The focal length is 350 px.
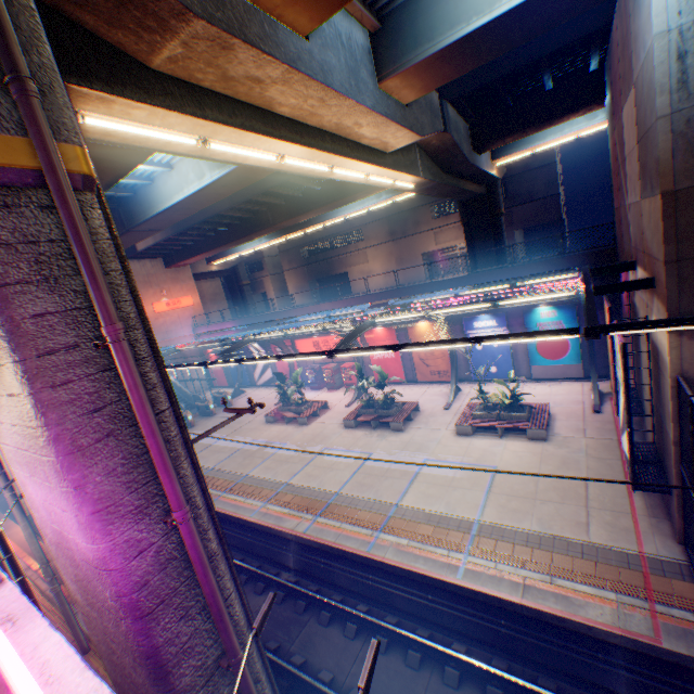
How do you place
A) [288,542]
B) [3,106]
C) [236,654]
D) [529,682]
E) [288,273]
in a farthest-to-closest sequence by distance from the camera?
[288,273], [288,542], [529,682], [236,654], [3,106]

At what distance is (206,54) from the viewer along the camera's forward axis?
19.4 feet

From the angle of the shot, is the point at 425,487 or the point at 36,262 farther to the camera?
the point at 425,487

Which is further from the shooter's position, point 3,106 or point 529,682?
point 529,682

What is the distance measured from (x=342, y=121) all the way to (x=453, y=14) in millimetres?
3550

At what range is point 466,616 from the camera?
377 inches

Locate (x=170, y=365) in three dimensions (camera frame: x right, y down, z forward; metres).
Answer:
(-8.78, 0.95, 17.28)

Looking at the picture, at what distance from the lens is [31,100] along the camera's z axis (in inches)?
144

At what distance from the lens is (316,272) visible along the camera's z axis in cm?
5338

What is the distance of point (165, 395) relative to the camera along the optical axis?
196 inches

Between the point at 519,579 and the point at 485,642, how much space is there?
1.91 meters

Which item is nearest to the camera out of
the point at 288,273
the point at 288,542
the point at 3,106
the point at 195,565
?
the point at 3,106

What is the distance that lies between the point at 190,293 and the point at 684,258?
1583 inches

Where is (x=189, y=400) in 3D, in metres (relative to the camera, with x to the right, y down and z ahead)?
(-15.64, 5.32, 34.41)

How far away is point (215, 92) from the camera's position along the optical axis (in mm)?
7016

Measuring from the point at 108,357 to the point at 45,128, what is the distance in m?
2.58

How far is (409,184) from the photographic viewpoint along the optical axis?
55.4ft

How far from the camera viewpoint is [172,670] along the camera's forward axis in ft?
15.5

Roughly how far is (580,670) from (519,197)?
1526 inches

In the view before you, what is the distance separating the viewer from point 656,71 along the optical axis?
23.1ft

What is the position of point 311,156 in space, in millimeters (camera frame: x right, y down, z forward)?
(-1021, -5514, 10055)

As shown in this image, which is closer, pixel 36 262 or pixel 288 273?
pixel 36 262

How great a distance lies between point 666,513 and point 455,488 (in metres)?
6.17
